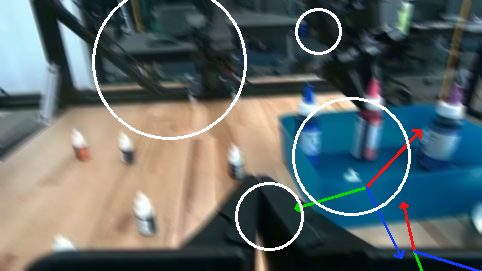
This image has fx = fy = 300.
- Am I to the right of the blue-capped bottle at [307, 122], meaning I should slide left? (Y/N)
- N
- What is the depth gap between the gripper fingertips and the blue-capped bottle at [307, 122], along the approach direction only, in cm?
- 30.6 cm
